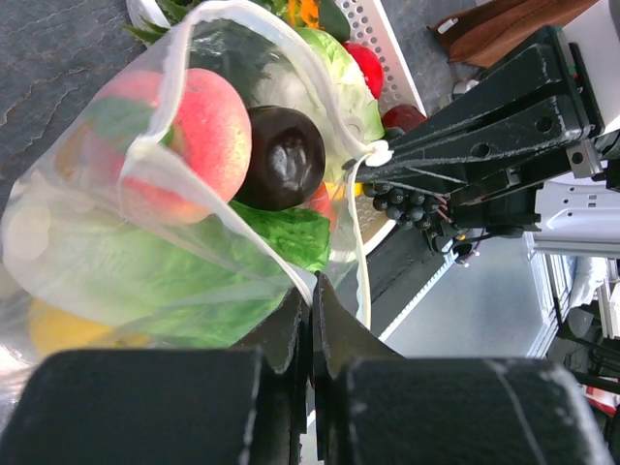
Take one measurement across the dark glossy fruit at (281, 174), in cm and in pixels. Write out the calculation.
Physical size ~ 5.9 cm
Edge pixels: (276, 210), (291, 110)
Apparent size = sqrt((291 - 276)**2 + (210 - 110)**2) = 101 px
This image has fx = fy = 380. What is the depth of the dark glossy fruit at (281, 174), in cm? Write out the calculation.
Distance from the camera = focal length * physical size / apparent size = 380 * 5.9 / 101 = 22.2 cm
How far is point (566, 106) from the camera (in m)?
0.180
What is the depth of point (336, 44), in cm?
28.4
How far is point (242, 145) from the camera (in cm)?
17.8
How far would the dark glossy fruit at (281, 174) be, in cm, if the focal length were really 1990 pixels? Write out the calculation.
Distance from the camera = focal length * physical size / apparent size = 1990 * 5.9 / 101 = 116.2 cm
